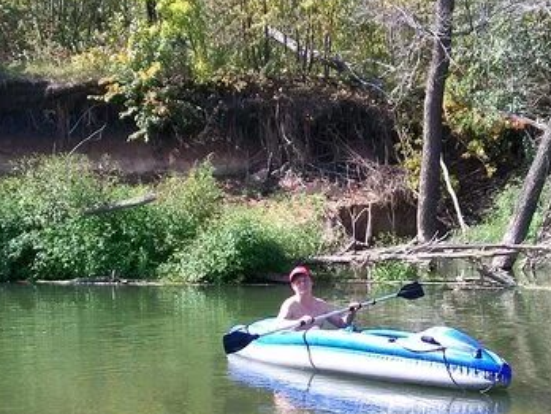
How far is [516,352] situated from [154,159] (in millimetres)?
15146

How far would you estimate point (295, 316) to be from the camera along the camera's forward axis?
39.8ft

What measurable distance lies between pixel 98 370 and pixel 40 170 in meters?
9.23

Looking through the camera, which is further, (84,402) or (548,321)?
(548,321)

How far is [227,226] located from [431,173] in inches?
160

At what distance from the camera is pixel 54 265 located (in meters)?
19.6

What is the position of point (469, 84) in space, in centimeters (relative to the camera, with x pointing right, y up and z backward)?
(412, 260, -2313)

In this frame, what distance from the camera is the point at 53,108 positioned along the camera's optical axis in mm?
26236

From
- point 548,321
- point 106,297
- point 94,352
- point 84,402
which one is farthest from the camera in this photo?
point 106,297

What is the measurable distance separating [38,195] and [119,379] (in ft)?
29.6

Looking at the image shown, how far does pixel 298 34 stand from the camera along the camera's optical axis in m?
26.4

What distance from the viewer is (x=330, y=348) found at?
11.2 m

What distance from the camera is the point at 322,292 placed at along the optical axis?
18.0 metres

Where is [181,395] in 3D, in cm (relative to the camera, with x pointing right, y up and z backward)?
(-90, -181, -1053)

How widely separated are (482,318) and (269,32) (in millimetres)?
12917

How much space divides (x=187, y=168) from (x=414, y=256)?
1142 cm

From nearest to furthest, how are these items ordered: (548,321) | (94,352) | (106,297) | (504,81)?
(94,352)
(548,321)
(106,297)
(504,81)

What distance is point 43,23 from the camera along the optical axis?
1102 inches

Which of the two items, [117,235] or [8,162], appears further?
[8,162]

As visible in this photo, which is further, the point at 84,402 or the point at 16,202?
the point at 16,202

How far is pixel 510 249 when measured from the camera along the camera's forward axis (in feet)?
48.1

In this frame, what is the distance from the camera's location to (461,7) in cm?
2180

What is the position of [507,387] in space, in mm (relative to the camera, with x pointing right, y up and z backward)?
(2283, -1779, -10528)
